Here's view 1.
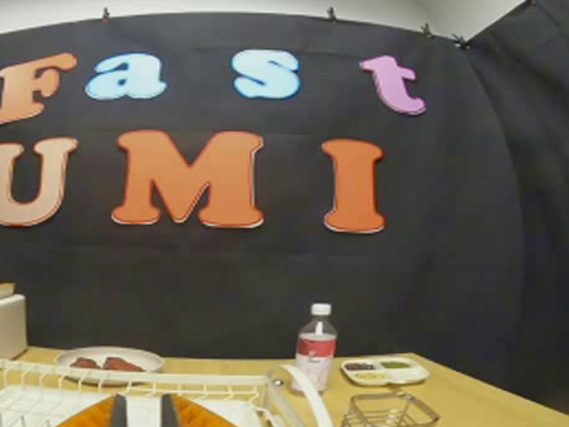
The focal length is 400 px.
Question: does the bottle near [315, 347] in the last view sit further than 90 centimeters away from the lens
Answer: nope

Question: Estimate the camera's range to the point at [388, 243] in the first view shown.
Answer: 95.2 centimeters

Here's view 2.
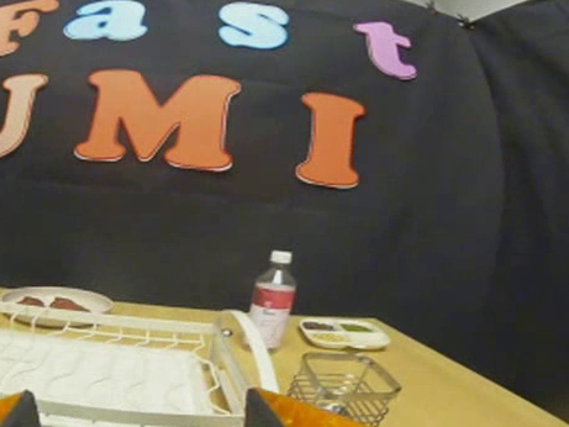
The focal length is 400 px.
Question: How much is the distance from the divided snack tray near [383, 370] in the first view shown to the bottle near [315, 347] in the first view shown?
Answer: 21.7 centimeters

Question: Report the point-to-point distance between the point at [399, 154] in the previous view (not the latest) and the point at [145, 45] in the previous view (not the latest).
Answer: 72.0 centimeters

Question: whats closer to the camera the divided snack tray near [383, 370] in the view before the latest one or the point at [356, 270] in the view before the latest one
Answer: the divided snack tray near [383, 370] in the view before the latest one

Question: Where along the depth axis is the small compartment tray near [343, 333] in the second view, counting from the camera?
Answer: 70.2 centimeters

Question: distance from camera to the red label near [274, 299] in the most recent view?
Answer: 57.9 centimeters

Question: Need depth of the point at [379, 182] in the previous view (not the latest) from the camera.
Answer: 97.4 centimeters

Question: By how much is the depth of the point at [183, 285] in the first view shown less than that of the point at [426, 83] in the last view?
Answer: 13.5 centimeters

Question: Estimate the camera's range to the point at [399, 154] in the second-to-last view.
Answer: 99.8 centimeters

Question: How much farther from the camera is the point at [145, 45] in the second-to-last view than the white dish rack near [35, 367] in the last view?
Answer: 58.6 centimeters

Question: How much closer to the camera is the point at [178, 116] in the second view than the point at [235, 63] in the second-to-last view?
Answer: 13.8 centimeters

